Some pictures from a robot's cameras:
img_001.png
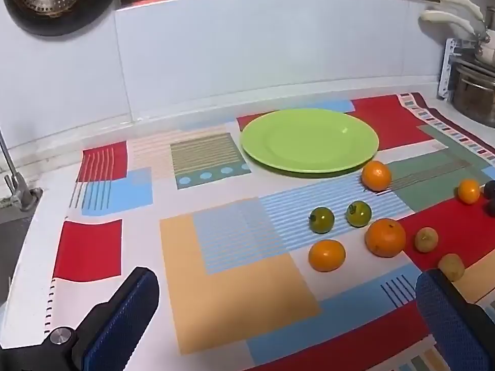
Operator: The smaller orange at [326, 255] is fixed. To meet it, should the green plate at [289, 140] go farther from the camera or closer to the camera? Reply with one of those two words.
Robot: closer
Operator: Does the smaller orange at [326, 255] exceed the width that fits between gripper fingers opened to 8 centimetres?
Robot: no
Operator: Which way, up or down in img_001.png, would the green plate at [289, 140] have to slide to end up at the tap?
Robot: down
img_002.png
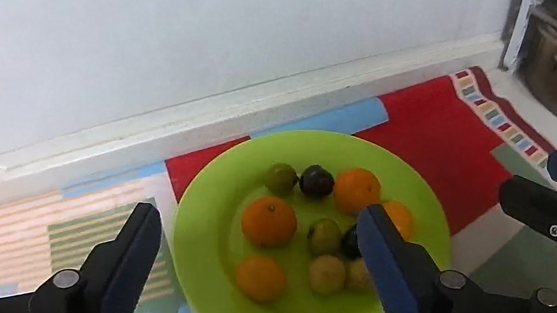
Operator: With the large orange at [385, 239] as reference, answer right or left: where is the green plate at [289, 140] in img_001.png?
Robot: left
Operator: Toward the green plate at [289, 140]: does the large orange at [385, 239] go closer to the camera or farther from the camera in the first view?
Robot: farther
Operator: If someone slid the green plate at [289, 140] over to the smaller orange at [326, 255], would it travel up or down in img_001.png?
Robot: down
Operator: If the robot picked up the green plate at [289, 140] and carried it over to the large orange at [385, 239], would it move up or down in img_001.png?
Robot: down
